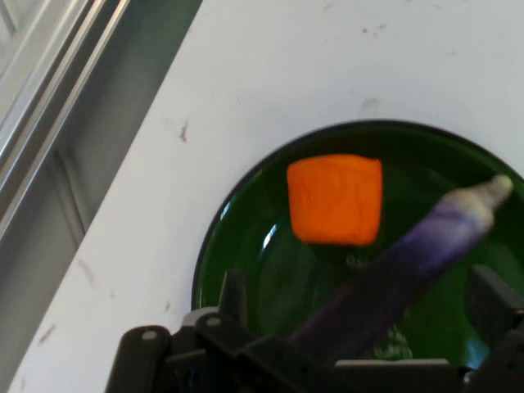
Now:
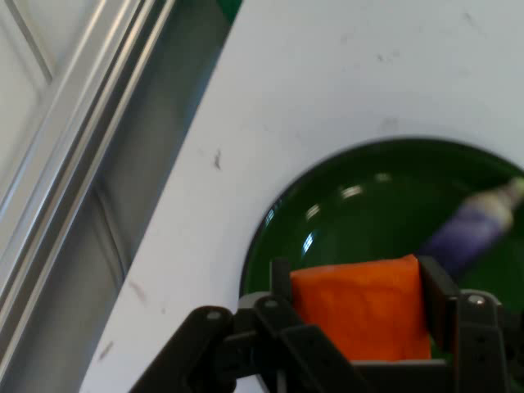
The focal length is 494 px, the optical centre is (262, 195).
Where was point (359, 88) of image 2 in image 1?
[340, 64]
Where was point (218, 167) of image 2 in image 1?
[184, 140]
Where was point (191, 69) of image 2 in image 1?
[171, 33]
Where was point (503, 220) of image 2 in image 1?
[483, 221]
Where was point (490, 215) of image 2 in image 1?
[470, 215]
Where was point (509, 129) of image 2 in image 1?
[499, 121]
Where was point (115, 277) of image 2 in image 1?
hidden
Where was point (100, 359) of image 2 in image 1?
[40, 343]
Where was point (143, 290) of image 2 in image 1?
[92, 270]
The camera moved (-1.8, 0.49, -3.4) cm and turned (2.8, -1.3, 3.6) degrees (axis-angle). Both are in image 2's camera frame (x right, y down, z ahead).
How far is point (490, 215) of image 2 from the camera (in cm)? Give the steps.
Match in image 1: (470, 215)
Lens distortion: small
Without the rotation = (470, 215) rotated by (-2.8, 1.3, -3.6) degrees = (485, 226)
Disparity in y = 226 − 215 = 11 px
Pixels from centre = 226 − 195 = 31 px
Depth = (focal length × move down − pixels from centre × move ahead) ÷ disparity = (494 × 0.49 − 31 × (-3.4)) ÷ 11 = (242.06 − (-105.4)) ÷ 11 = 347.46 ÷ 11 = 31.6 cm
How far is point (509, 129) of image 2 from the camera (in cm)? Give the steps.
Match in image 1: (499, 121)
Lens distortion: small
Without the rotation = (499, 121) rotated by (-2.8, 1.3, -3.6) degrees = (507, 130)
Disparity in x = 507 − 509 = -2 px, too small to triangulate
Estimated depth ≈ 35.9 cm
